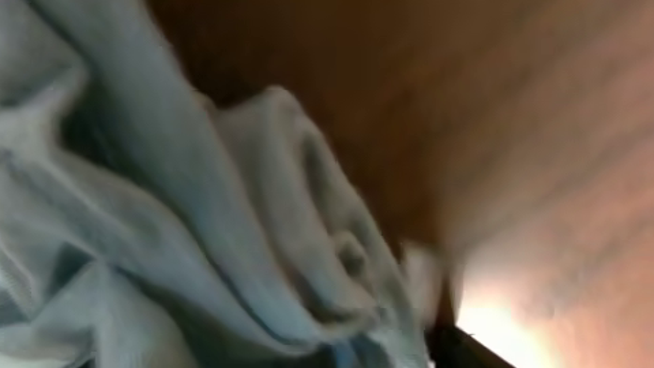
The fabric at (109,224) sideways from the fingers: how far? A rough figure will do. 3 cm to the left
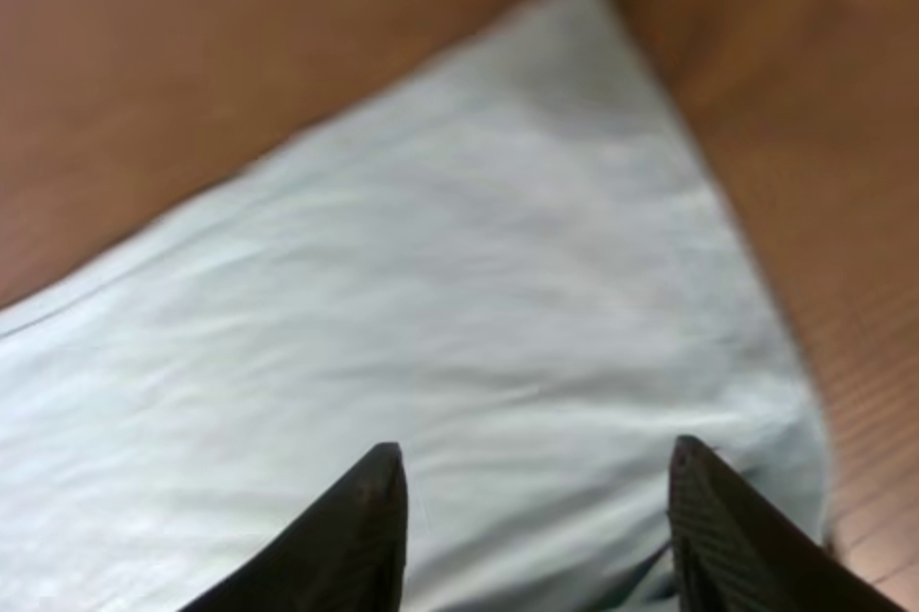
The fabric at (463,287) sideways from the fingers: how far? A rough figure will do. 2 cm to the left
